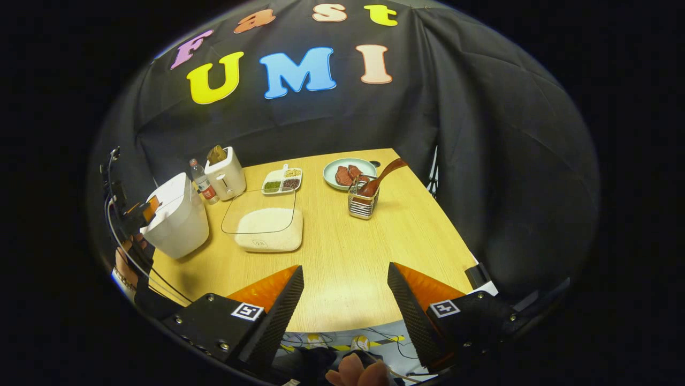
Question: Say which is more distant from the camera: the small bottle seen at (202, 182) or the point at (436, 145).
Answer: The point at (436, 145).

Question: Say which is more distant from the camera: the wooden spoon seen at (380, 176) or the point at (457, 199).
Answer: The point at (457, 199).

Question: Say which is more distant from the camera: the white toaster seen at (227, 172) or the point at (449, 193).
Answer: The point at (449, 193).

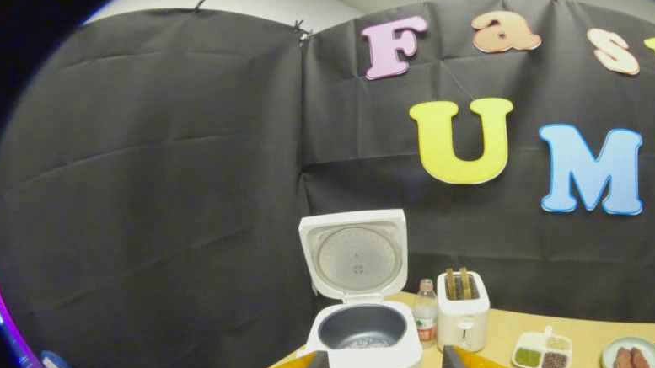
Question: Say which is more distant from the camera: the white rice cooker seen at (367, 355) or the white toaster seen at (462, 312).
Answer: The white toaster.

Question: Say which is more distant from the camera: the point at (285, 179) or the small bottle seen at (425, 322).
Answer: The point at (285, 179).

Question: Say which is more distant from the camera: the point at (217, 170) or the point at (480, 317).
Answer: The point at (217, 170).

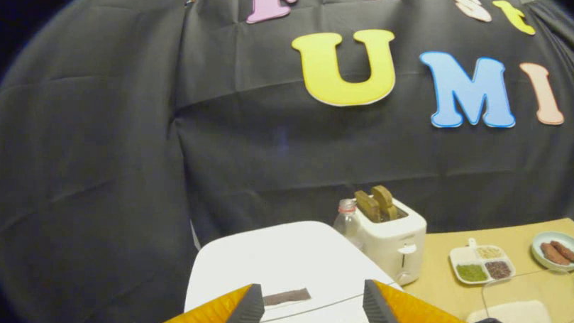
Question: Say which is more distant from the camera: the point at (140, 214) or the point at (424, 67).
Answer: The point at (140, 214).

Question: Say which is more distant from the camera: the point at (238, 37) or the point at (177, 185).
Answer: The point at (177, 185).

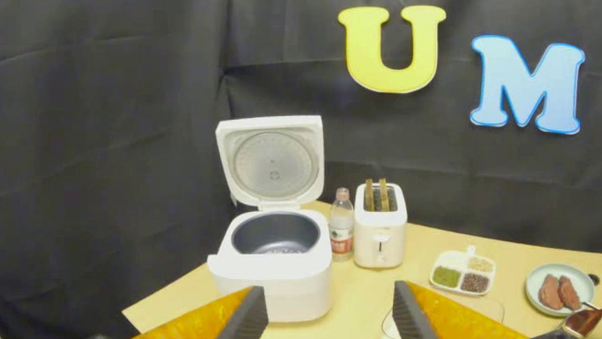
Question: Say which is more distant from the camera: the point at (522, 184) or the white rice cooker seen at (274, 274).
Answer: The point at (522, 184).

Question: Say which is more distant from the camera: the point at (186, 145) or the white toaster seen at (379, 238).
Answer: The point at (186, 145).

